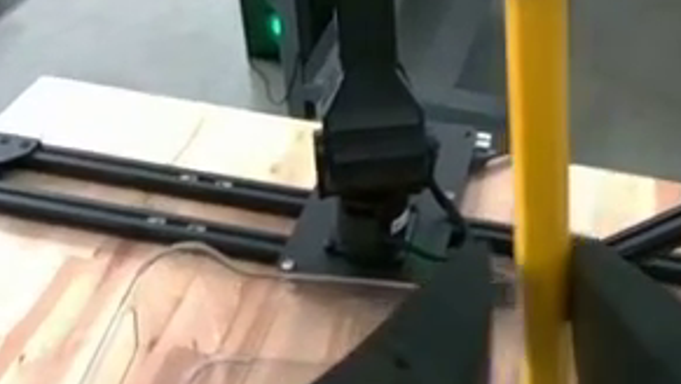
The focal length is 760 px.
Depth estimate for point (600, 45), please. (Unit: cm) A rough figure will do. 245
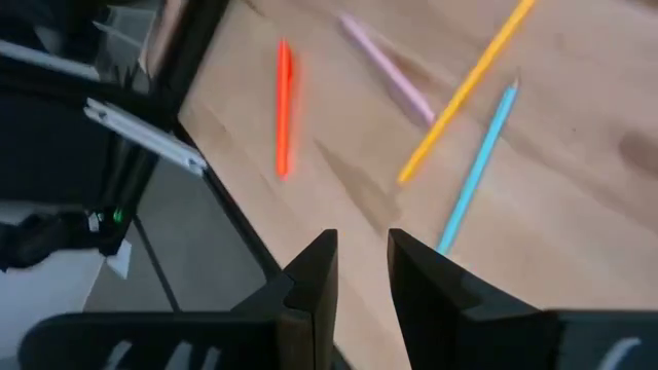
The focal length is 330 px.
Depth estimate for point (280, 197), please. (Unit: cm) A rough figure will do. 34
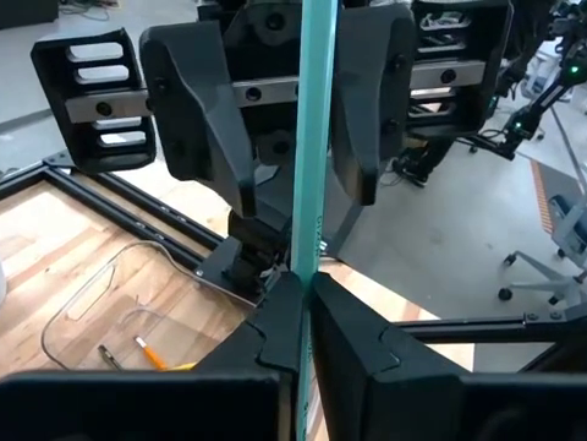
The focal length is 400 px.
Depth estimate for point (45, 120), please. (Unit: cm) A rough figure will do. 222
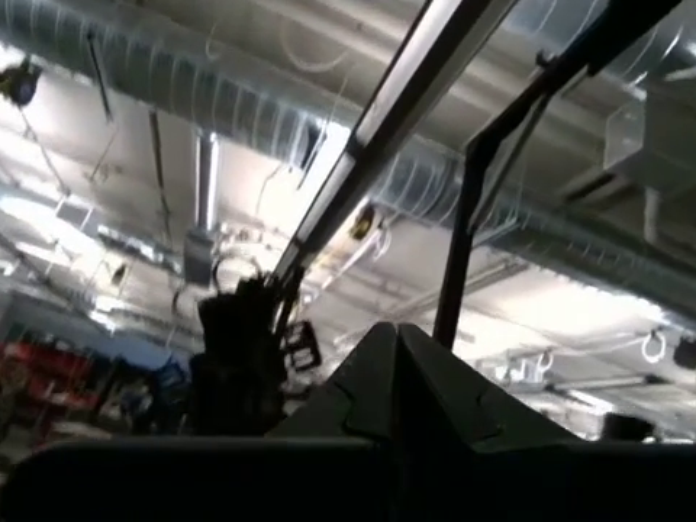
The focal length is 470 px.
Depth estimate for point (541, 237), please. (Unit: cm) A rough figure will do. 289
